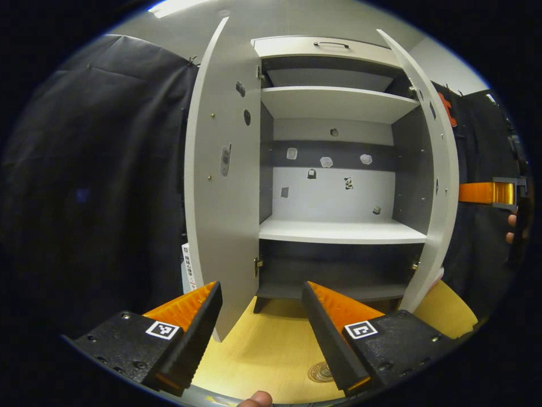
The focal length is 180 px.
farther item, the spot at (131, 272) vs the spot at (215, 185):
the spot at (131, 272)
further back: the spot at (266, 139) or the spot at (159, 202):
the spot at (159, 202)
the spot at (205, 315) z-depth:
89 millimetres
